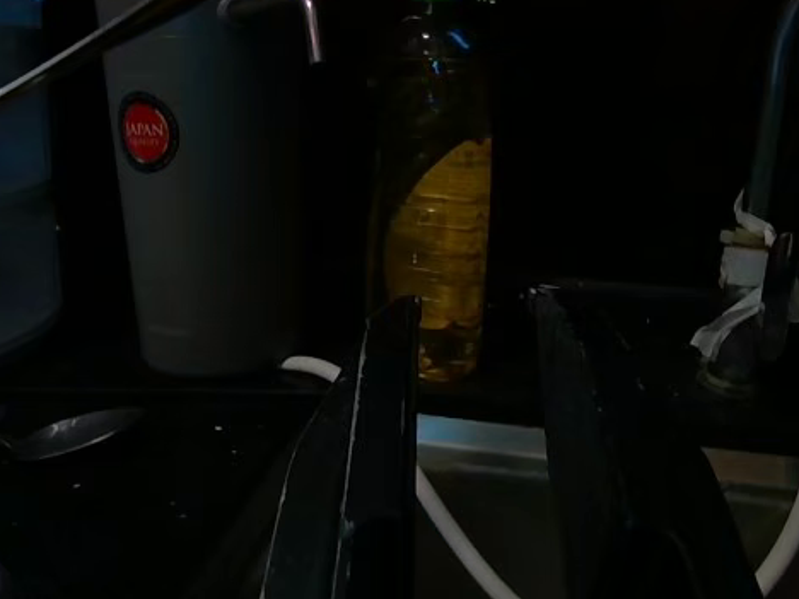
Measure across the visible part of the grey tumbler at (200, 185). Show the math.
True span ≈ 10.6 cm
Endpoints: (122, 196), (298, 173)
Apparent span = √((298 − 122)² + (196 − 173)²) = 177 px
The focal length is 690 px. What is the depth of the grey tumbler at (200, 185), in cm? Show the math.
Distance = focal length × true span ÷ apparent span = 690 × 10.6 ÷ 177 = 41.3 cm
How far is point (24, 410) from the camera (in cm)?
38.3
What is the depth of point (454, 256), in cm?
44.1
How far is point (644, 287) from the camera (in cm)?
47.7
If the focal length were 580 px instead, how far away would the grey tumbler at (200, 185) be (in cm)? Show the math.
Distance = focal length × true span ÷ apparent span = 580 × 10.6 ÷ 177 = 34.7 cm
